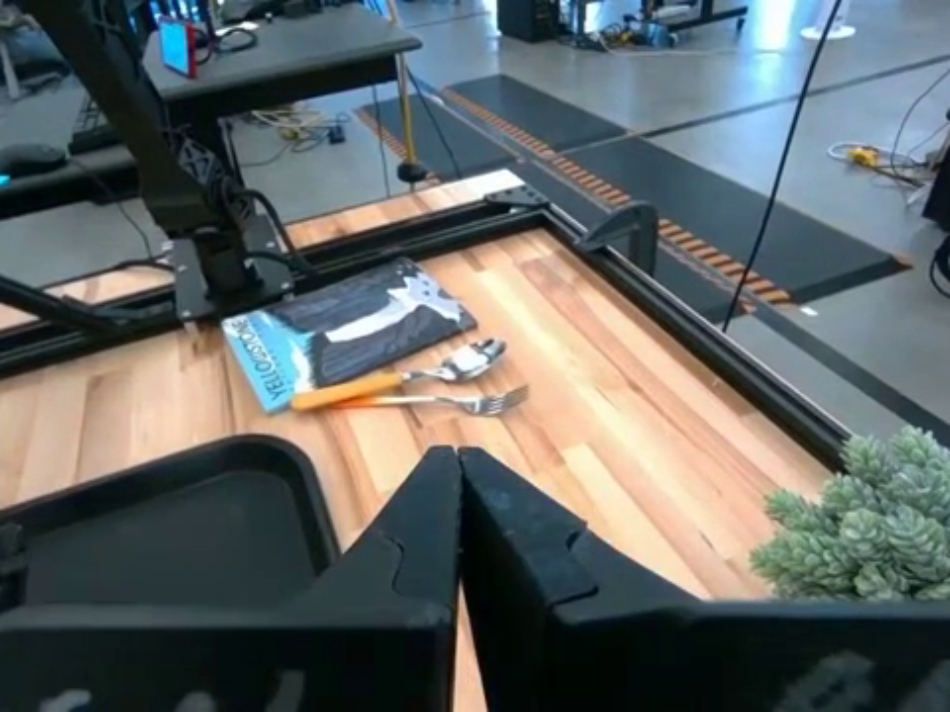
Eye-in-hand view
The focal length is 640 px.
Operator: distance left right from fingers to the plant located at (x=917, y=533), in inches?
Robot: 7.7 right
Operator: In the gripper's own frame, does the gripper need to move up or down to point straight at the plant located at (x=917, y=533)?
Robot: down
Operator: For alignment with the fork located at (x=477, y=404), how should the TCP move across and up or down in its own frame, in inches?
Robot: 2.1 right, 6.5 down
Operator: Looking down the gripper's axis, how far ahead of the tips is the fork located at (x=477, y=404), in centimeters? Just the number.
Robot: 39.3
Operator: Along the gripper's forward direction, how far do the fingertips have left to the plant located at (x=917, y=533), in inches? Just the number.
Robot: 4.6
